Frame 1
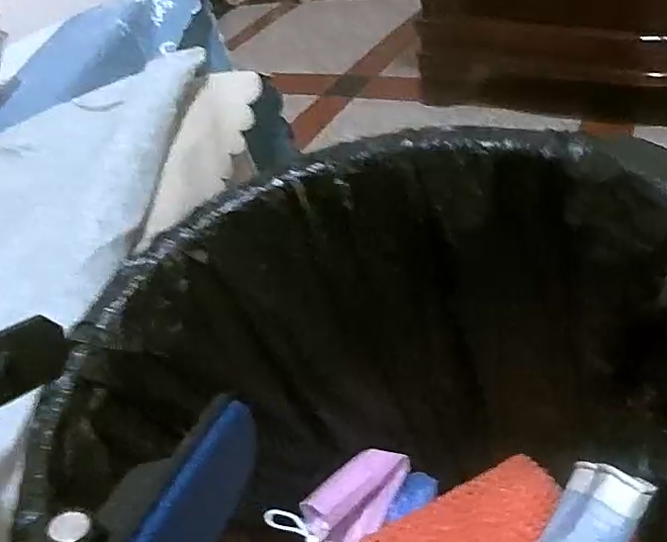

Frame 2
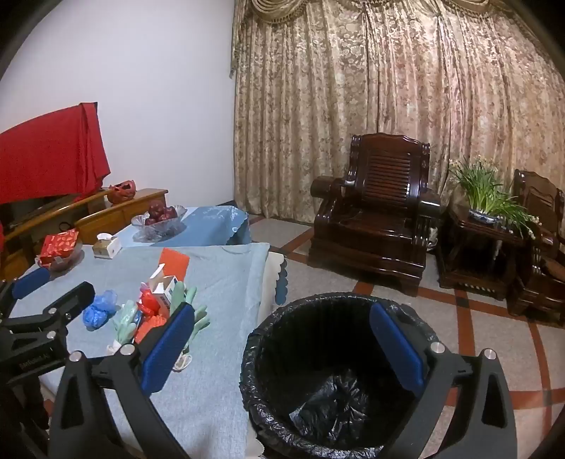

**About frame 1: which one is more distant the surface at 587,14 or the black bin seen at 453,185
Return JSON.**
{"result": "surface at 587,14"}

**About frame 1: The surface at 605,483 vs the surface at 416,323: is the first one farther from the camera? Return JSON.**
{"result": false}

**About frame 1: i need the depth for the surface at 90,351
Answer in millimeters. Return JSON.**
{"result_mm": 282}

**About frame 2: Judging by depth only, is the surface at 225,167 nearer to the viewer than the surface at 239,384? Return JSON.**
{"result": false}

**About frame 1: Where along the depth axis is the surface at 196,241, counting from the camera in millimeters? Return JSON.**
{"result_mm": 320}

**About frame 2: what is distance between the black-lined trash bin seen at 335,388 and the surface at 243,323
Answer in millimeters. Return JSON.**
{"result_mm": 297}

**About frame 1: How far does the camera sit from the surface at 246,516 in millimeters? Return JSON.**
{"result_mm": 352}

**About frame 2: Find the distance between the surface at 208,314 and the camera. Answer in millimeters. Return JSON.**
{"result_mm": 420}

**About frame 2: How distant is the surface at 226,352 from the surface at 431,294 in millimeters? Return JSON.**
{"result_mm": 1352}

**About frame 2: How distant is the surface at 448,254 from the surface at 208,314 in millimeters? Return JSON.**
{"result_mm": 1480}

